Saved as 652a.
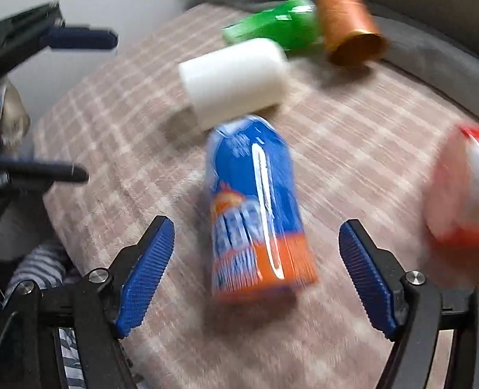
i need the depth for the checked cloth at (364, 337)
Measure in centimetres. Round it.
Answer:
About 16 cm.
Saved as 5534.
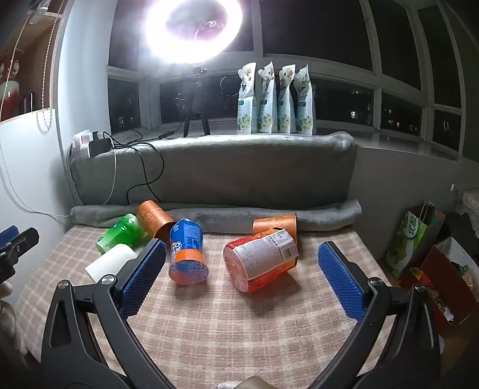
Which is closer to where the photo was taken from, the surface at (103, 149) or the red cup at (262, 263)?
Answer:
That would be the red cup at (262, 263).
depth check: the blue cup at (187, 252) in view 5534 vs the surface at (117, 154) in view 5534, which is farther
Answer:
The surface at (117, 154) in view 5534 sits farther back.
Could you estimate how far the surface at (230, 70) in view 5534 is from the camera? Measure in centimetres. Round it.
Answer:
Maybe 95 cm.
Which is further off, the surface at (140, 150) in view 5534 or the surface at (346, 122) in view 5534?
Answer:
Farther: the surface at (346, 122) in view 5534
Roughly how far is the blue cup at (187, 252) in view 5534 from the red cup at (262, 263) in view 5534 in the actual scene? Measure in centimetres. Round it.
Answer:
12 cm
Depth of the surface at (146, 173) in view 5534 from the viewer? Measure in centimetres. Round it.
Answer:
That's 42 cm.
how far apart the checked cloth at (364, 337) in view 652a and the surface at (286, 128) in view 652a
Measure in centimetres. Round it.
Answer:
Just about 20 cm.
